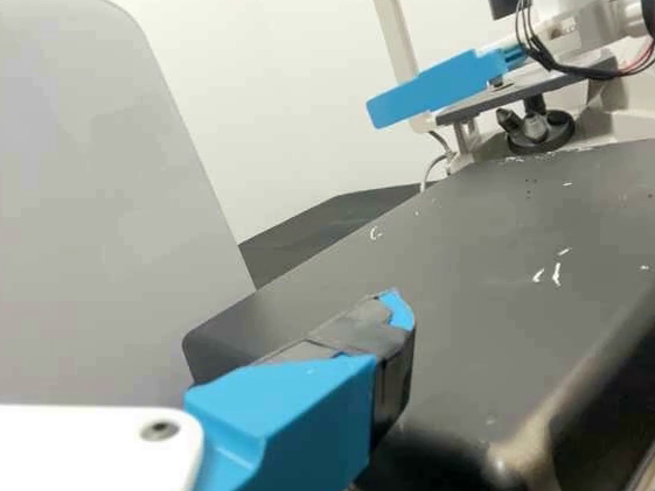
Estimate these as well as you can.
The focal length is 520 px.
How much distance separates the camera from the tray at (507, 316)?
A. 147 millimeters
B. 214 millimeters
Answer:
B
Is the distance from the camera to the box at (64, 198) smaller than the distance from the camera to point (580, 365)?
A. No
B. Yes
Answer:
A
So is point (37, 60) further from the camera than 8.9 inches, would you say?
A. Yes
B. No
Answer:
A
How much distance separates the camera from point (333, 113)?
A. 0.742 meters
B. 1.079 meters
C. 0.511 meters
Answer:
B
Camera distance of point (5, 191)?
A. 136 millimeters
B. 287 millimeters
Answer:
B
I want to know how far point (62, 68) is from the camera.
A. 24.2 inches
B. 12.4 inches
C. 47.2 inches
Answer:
B
